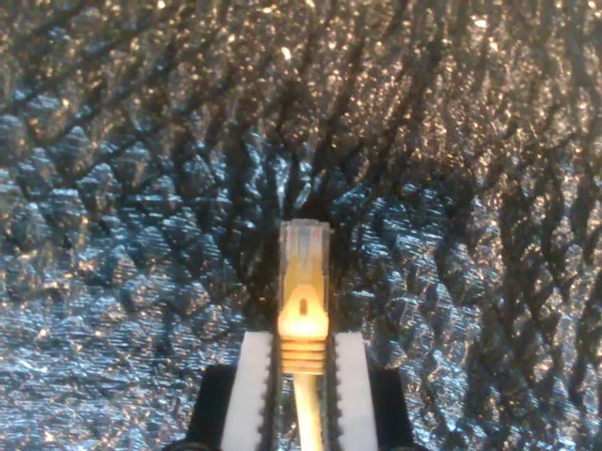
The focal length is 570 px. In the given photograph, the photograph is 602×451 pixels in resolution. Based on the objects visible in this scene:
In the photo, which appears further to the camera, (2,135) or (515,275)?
(515,275)

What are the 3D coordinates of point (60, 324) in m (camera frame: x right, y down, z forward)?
(-0.060, 0.025, 0.140)

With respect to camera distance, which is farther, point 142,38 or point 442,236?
point 442,236

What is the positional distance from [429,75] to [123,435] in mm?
120

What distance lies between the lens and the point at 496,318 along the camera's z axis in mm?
155

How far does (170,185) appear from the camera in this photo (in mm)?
134

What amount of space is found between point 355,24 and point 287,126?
2.7 centimetres

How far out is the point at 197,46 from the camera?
127 millimetres

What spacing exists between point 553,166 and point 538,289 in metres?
0.033

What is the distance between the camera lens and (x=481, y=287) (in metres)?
0.152

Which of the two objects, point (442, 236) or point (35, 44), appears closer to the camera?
point (35, 44)

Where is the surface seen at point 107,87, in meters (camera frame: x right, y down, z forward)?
(-0.044, -0.030, 0.126)

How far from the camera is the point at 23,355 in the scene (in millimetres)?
140

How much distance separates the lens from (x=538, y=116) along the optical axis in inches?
5.64

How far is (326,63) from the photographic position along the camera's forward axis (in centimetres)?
13.2

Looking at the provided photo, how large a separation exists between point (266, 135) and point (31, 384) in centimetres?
8.5

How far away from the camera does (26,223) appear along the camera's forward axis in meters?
0.132
